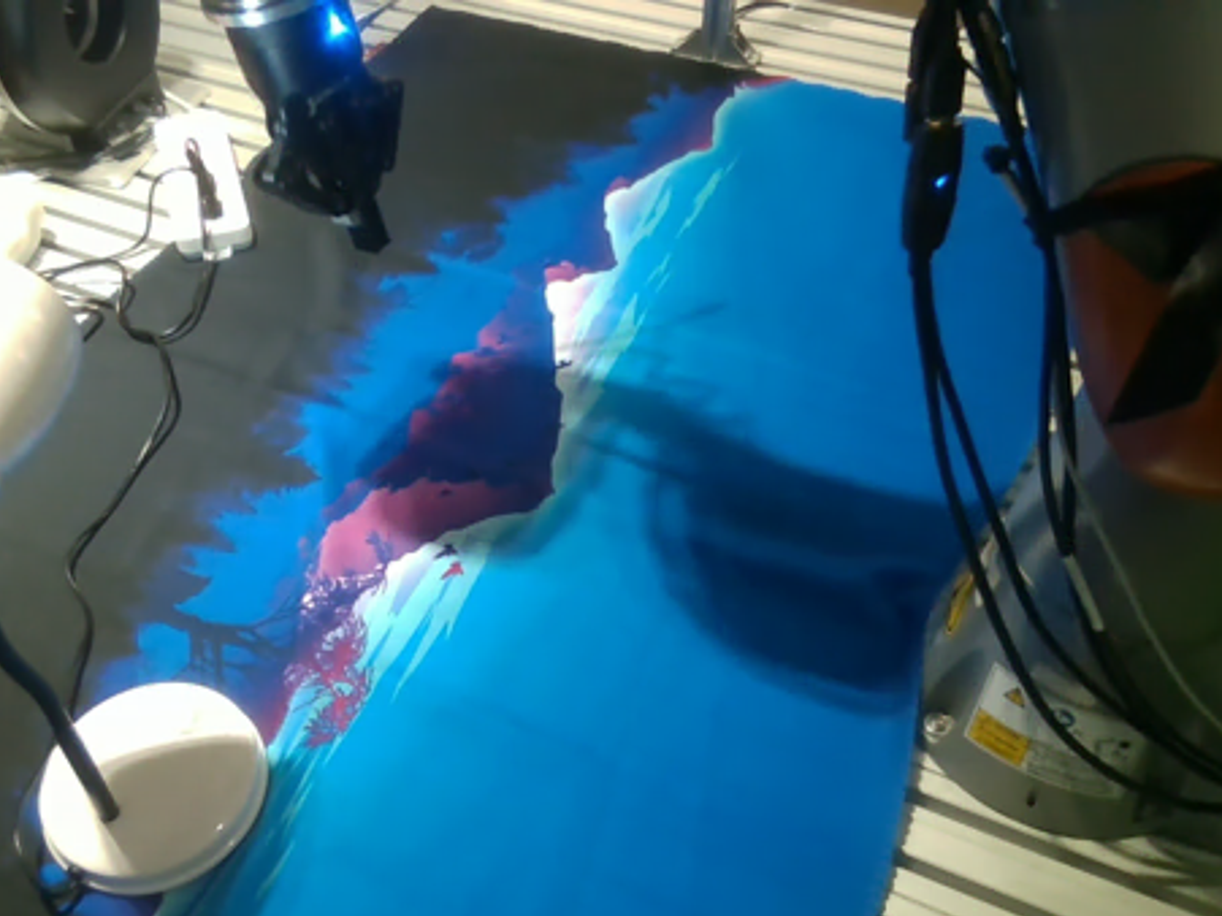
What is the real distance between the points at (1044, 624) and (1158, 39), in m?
0.335
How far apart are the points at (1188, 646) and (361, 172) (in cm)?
55.4
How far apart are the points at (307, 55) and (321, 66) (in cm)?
1.0
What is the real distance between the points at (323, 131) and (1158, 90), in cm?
46.7
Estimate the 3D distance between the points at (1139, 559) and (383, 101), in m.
0.524
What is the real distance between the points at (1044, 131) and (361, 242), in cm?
44.8
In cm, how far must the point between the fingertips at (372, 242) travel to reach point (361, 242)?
2.0
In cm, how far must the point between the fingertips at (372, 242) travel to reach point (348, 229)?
2.7
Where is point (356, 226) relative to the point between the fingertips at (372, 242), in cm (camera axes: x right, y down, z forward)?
-0.7, -0.5, -2.7
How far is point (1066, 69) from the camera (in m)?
0.486
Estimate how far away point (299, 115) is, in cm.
74.3
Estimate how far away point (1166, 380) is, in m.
0.493
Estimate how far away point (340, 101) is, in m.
0.767
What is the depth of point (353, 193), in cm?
79.5
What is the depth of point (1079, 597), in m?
0.664
